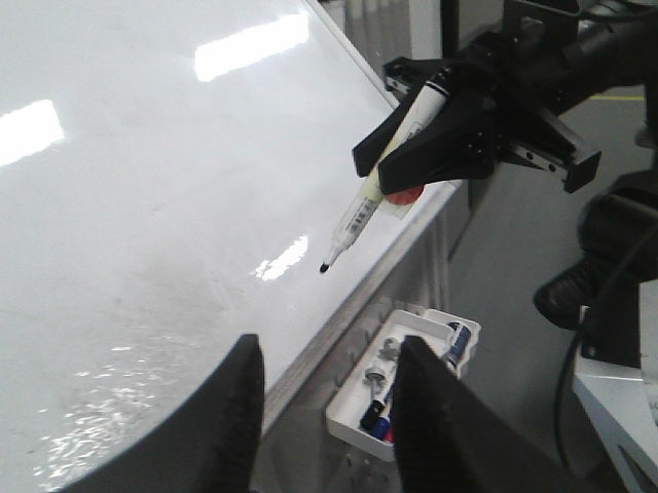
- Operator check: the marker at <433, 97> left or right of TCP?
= right
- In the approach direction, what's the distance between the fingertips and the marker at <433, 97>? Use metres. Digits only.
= 0.208
